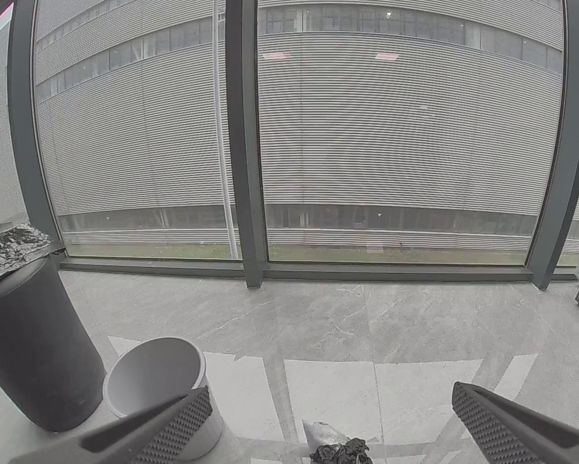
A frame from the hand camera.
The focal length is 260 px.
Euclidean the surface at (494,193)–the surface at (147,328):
160.0 centimetres
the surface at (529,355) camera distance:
58.7 centimetres
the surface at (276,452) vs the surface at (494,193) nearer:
the surface at (276,452)
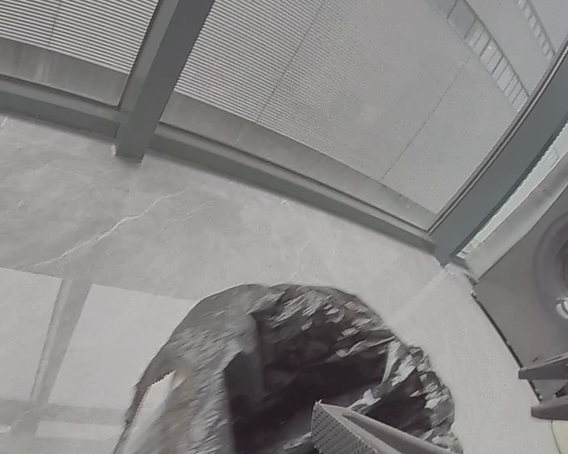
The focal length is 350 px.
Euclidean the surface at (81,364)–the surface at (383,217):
125.0 centimetres
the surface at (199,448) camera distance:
11.5 centimetres
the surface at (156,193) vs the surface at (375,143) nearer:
the surface at (156,193)
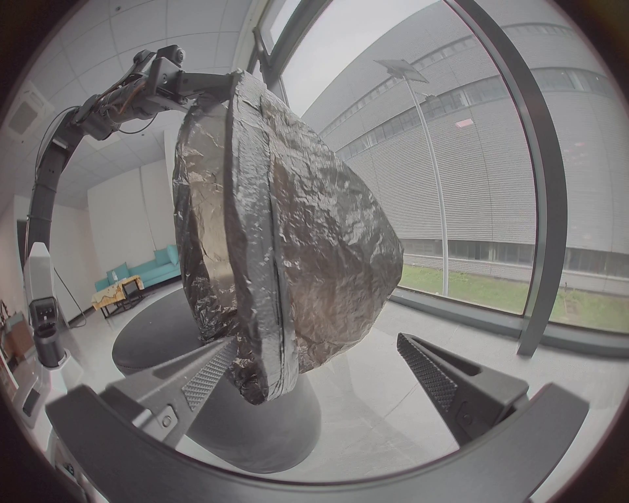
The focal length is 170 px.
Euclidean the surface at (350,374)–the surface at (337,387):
6.5 centimetres
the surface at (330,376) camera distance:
51.2 centimetres
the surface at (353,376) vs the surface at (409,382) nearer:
the surface at (409,382)
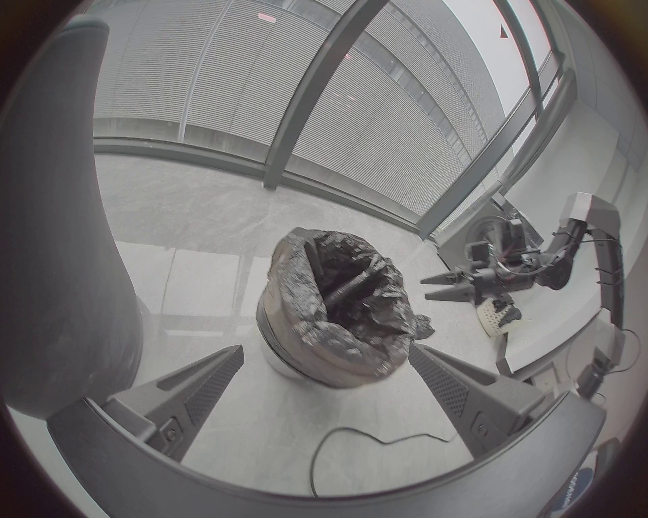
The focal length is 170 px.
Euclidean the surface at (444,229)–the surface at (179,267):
206.4 centimetres
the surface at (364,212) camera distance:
119.6 centimetres
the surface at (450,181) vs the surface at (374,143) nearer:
the surface at (374,143)
